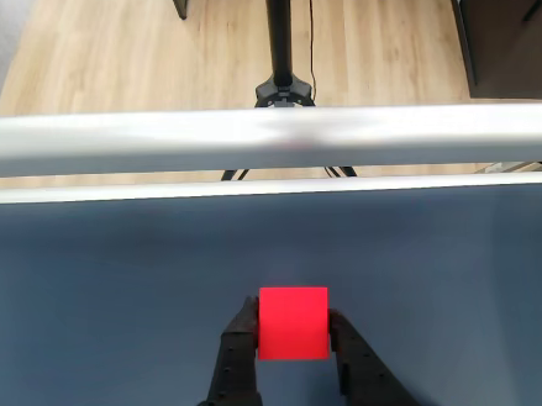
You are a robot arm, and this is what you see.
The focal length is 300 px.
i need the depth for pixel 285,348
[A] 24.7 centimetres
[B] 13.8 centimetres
[B] 13.8 centimetres
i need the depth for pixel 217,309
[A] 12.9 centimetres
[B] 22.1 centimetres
[B] 22.1 centimetres
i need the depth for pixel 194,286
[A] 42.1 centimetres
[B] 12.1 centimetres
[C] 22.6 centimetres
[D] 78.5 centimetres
[C] 22.6 centimetres
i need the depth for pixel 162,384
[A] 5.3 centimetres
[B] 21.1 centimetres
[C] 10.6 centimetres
[B] 21.1 centimetres
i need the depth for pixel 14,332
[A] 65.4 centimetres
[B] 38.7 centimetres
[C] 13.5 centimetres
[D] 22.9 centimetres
[D] 22.9 centimetres
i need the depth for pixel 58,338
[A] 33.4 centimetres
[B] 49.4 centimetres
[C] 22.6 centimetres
[C] 22.6 centimetres
